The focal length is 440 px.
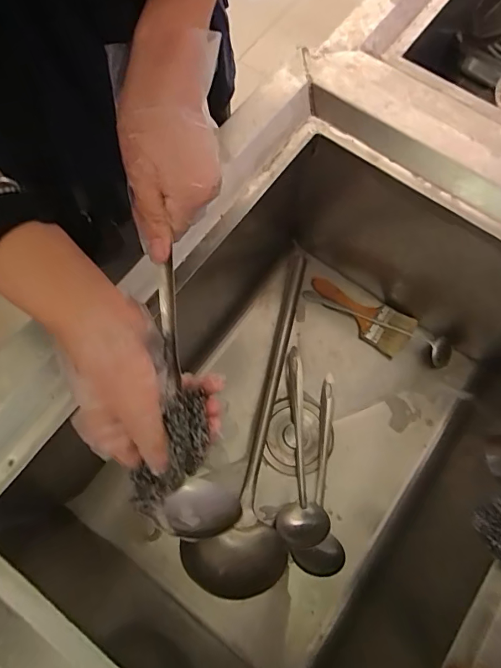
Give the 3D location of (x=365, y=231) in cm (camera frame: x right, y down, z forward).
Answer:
(16.2, -14.4, 61.8)

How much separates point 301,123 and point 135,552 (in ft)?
1.869

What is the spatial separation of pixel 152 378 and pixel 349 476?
0.465 m

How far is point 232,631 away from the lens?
569 millimetres

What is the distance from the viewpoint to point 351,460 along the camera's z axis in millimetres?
646

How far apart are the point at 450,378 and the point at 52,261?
606 millimetres

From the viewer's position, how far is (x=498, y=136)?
1.658ft

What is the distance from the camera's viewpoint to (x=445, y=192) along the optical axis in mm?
497

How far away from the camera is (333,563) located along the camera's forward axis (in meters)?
0.567

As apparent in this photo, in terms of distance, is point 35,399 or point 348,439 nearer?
point 35,399

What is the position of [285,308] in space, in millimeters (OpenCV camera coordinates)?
(54, -41, 695)

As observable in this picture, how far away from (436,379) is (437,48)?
1.957ft

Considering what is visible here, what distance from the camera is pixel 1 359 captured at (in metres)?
0.401

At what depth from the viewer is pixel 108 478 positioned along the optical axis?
0.568 metres

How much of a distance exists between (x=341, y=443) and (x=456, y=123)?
444 millimetres

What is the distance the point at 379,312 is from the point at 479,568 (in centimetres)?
36.9

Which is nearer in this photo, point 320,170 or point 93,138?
point 93,138

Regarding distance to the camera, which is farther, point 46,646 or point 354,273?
point 354,273

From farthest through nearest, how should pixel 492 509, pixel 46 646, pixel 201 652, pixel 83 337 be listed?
pixel 201 652 > pixel 492 509 > pixel 46 646 > pixel 83 337

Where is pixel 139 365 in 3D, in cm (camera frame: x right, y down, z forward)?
(-6.4, 1.8, 25.5)

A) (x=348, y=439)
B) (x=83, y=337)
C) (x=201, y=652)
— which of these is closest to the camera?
(x=83, y=337)

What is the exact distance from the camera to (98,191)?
405 millimetres

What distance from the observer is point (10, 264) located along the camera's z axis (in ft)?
0.820
